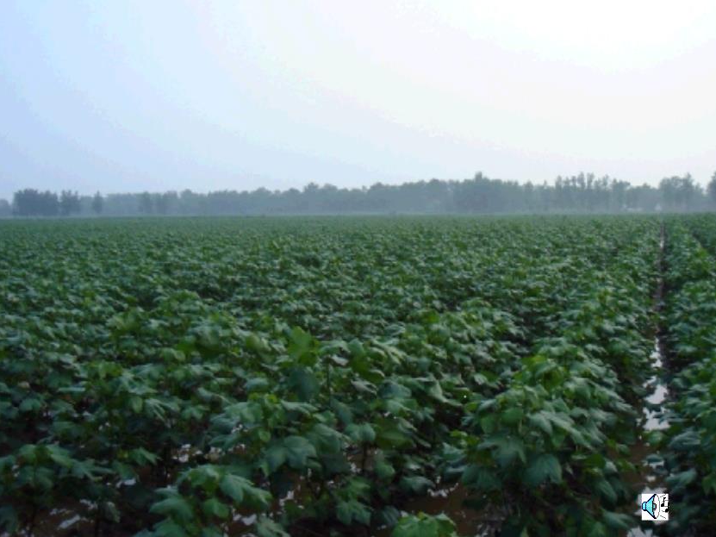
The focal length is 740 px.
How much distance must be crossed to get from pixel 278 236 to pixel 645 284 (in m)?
19.3

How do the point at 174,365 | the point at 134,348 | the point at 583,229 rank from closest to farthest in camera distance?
the point at 174,365 < the point at 134,348 < the point at 583,229

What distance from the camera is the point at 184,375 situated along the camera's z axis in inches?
195

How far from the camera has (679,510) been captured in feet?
13.6

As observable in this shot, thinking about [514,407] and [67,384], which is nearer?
[514,407]

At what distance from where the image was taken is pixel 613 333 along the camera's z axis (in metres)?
7.49

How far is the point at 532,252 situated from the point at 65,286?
13.6 meters

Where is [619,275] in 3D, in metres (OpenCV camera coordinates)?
(4.35, 0.11, 12.23)

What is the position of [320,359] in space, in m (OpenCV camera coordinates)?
(-0.24, 0.60, 4.88)

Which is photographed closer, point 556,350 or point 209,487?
point 209,487

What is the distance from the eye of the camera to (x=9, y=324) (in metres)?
7.28

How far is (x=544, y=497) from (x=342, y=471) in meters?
1.15

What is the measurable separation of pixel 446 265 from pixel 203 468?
38.4 ft

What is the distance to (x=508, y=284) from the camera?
38.0 feet

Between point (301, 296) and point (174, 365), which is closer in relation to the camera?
point (174, 365)

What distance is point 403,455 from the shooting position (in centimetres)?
502

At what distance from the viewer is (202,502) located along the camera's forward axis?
3438mm

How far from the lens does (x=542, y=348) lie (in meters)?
5.58

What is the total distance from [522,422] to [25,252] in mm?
23565

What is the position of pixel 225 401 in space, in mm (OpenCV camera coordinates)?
(-881, 882, 4925)

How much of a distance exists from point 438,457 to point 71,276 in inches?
431

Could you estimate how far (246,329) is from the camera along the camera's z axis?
7.62 meters

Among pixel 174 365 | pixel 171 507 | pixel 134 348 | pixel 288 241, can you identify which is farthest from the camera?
pixel 288 241
